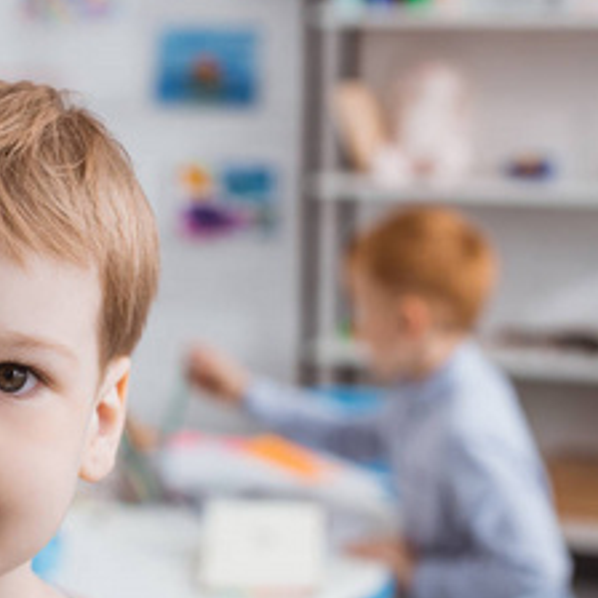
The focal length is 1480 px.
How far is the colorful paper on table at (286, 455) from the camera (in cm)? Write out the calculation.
Edges: (248, 438), (328, 475)
Actual size: about 15.6 cm
Apparent size = sqrt((328 - 248)^2 + (475 - 438)^2) = 88 px
Distance = focal length * actual size / apparent size = 1480 * 15.6 / 88 = 262.4 cm
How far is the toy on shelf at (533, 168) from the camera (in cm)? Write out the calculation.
Edges: (503, 167), (557, 167)
Actual size: about 14.6 cm
Apparent size = 557 - 503 = 54 px
Distance = focal length * actual size / apparent size = 1480 * 14.6 / 54 = 400.1 cm
